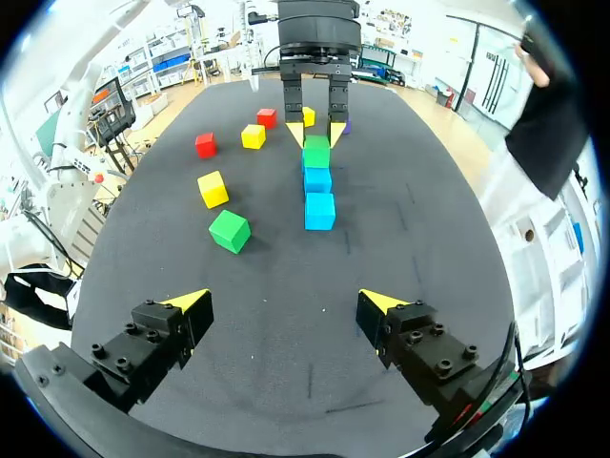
- Can you estimate how wide the blue cube at column 318, row 204 actually is in millimeters?
- 31 mm
- If I'm looking through this camera, how far away is the blue cube at column 318, row 204 in millimeters?
- 212 mm
